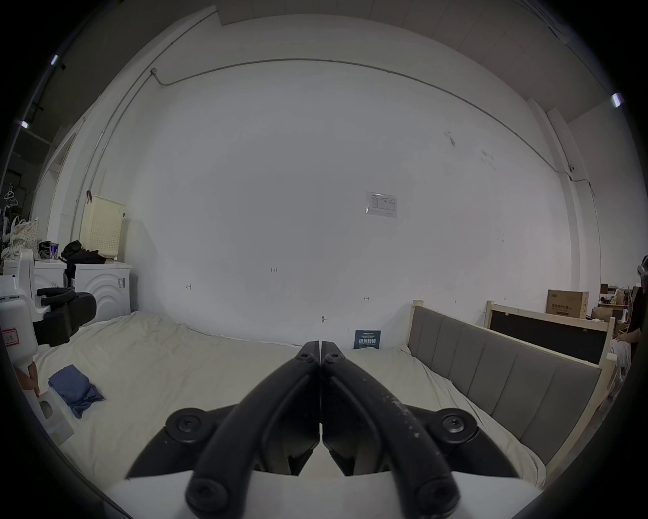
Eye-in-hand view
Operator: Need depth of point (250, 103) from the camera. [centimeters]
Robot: 122.5 centimeters
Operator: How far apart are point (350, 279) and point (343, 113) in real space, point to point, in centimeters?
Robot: 131.5 centimeters
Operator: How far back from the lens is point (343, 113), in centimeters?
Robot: 126.0 centimeters
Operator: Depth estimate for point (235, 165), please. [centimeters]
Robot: 120.2 centimeters
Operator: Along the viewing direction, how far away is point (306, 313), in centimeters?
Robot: 118.5 centimeters
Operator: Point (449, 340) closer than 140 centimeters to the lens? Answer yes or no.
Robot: Yes
